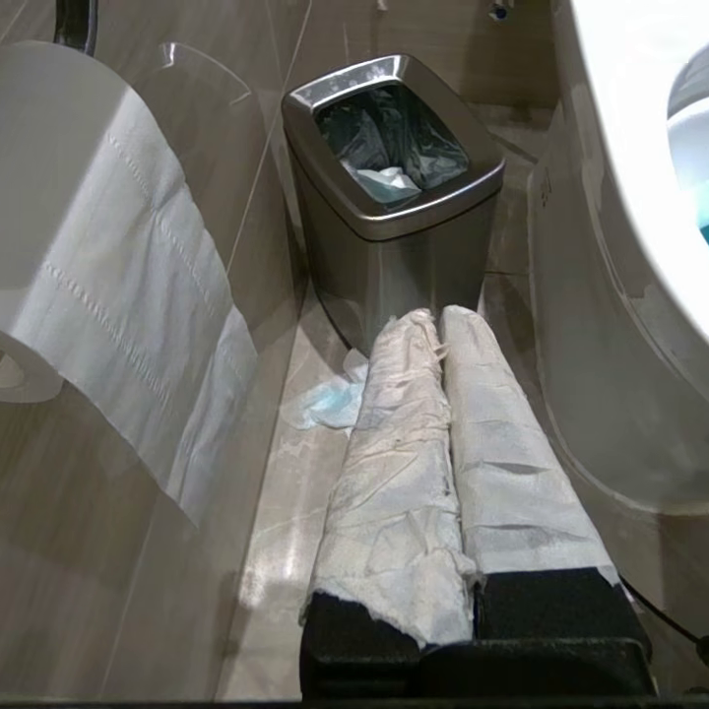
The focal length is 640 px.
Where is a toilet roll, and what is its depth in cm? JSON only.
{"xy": [38, 239], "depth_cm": 18.9}
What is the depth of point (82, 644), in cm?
39.9
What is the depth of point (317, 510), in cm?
76.1
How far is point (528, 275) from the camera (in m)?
0.95
